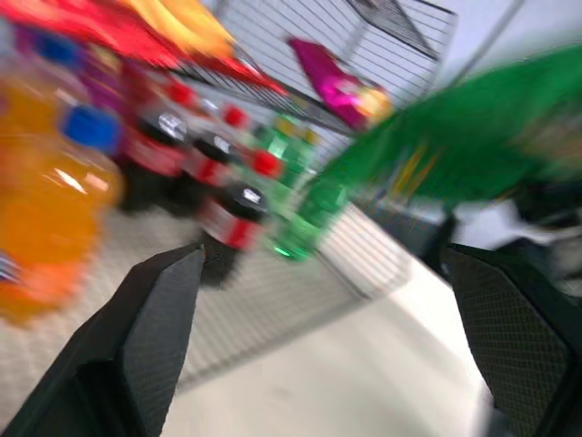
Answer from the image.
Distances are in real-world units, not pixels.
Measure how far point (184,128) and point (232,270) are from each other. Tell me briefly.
The 3D distance between point (184,128) and point (232,270) comes to 157 mm.
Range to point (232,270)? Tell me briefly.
Measured from the camera, point (232,270) is 372 mm away.
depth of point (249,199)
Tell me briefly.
Point (249,199) is at a depth of 339 mm.
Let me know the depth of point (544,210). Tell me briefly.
Point (544,210) has a depth from the camera of 234 mm.
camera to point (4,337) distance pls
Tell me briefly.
The image puts point (4,337) at a depth of 235 mm.
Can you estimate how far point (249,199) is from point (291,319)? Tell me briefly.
The estimated distance from point (249,199) to point (291,319) is 159 mm.
